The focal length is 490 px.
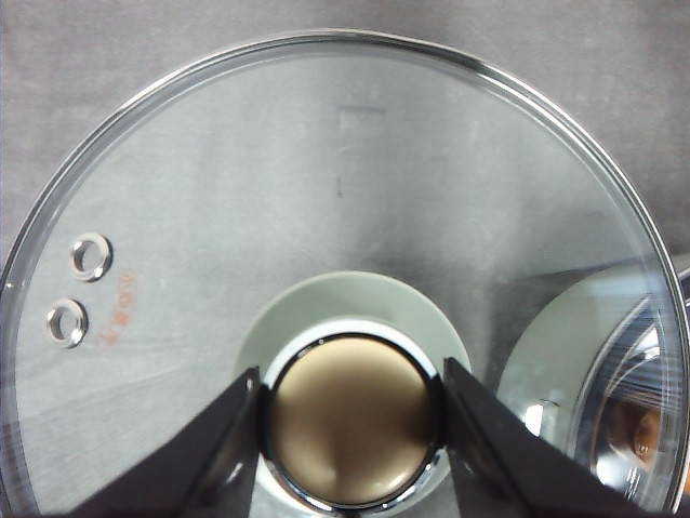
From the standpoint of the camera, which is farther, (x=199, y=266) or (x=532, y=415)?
(x=199, y=266)

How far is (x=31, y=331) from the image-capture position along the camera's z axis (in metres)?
0.290

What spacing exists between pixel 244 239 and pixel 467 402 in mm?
328

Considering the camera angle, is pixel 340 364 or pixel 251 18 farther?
pixel 251 18

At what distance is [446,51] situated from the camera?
16.8 cm

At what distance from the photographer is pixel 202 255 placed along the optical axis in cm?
38.4

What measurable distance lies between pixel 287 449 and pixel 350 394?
0.019 m

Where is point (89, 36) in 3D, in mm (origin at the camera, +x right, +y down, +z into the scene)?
(-217, -189, 425)

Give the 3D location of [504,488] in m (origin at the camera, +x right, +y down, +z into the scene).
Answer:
(0.027, 0.039, 0.082)

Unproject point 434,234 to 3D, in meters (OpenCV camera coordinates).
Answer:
(0.073, -0.020, 0.397)

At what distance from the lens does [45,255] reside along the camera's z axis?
0.553ft

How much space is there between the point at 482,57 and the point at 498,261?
0.171m

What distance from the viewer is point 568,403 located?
23.0cm

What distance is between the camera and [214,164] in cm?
40.7

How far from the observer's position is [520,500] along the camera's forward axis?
76mm

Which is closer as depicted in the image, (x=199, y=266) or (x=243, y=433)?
(x=243, y=433)

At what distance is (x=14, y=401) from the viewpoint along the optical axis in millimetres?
171

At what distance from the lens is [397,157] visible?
1.274 feet

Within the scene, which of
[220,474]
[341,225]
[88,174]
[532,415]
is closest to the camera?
[220,474]

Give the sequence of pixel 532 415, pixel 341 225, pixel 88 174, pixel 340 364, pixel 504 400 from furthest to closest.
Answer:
pixel 341 225
pixel 504 400
pixel 532 415
pixel 88 174
pixel 340 364

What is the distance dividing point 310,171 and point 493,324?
195 millimetres

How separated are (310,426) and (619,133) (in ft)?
1.267

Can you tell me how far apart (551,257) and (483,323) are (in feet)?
0.238
